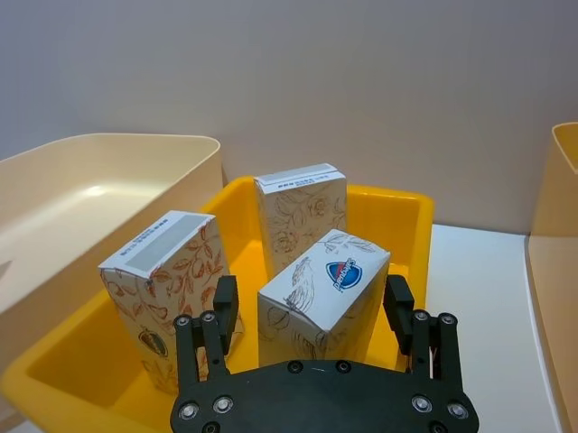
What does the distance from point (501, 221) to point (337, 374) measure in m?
0.319

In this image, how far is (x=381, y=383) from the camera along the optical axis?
0.374 ft

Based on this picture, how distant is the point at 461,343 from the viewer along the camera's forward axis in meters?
0.248

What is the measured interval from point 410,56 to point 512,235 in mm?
204

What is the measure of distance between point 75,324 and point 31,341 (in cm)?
4.4

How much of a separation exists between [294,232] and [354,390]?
151mm

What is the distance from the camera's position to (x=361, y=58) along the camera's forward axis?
33.0cm

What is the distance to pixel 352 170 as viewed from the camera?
1.280ft

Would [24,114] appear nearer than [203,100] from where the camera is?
No

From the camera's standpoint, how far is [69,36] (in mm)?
435

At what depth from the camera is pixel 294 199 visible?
0.244 m

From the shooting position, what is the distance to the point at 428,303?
0.283 meters

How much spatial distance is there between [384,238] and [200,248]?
171 mm

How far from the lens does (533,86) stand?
0.296 meters

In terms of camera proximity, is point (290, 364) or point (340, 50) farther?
point (340, 50)

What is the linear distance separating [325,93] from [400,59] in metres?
0.077

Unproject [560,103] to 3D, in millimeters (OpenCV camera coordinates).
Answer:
(226, -95, 295)

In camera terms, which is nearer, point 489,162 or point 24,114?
point 489,162

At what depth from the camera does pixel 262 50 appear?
360mm

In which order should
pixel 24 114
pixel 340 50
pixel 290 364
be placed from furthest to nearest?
pixel 24 114, pixel 340 50, pixel 290 364

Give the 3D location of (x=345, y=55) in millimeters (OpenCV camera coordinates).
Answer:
(52, -153, 334)

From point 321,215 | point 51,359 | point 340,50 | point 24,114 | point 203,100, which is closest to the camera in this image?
point 51,359

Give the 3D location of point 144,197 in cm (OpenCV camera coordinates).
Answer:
(-19.6, -2.6, 47.4)
